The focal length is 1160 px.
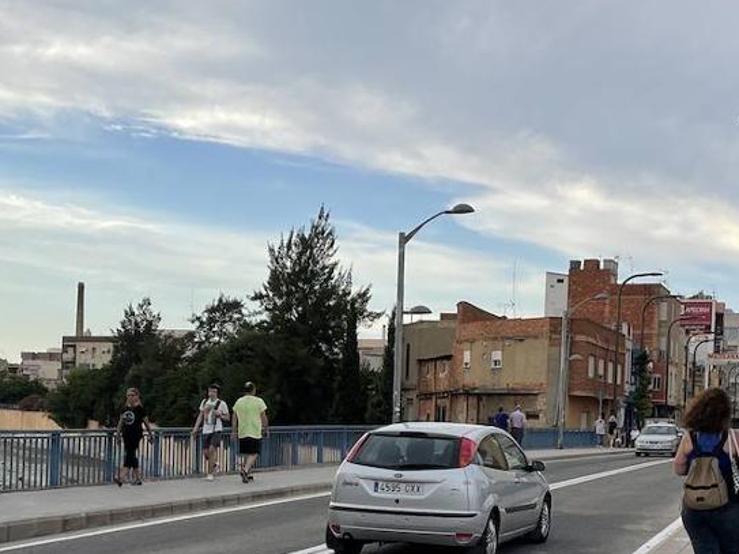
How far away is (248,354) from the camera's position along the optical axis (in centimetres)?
6157

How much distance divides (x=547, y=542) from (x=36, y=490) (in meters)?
8.50

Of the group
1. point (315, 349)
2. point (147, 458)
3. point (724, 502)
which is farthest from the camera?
point (315, 349)

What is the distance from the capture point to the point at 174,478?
22.0 metres

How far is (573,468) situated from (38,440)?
1819 cm

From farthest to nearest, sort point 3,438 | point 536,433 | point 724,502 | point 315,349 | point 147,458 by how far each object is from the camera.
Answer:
point 315,349, point 536,433, point 147,458, point 3,438, point 724,502

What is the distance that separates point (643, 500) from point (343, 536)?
10.2 metres

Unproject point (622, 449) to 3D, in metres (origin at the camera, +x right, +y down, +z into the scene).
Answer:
(12.46, 8.51, 56.02)

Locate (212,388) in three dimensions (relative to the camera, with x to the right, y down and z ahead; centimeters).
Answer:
(-304, 221, 2310)

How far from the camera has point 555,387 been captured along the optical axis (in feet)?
217

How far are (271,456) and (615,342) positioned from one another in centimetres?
5323

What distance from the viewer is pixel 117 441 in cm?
2014

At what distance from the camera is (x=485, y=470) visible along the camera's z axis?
11.9m

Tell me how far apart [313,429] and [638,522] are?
11.6 m

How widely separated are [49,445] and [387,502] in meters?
8.88

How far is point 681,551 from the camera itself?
41.5 ft

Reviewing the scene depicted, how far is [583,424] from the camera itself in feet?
232

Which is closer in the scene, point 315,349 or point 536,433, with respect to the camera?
point 536,433

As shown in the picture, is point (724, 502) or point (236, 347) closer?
point (724, 502)

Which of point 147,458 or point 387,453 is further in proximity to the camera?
point 147,458

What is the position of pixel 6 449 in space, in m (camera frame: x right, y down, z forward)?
(-5.35, 2.59, 17.72)

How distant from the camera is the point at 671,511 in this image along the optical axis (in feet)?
60.5

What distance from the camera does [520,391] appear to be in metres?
66.8
